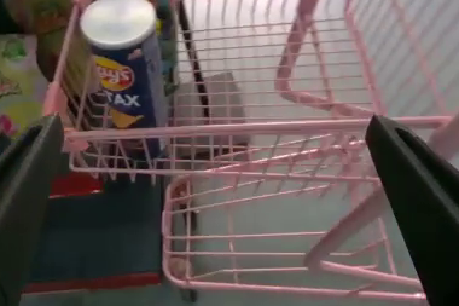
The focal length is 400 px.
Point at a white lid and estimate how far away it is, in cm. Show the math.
Pixel: (118, 17)
Endpoints: (81, 22), (155, 22)
Span in pixels = 155 - 81 = 74 px
True span: about 6.8 cm
Depth = focal length * true span / span in pixels = 400 * 6.8 / 74 = 36.8 cm
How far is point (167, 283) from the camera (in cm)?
103.7
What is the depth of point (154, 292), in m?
1.031
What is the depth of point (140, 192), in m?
1.038
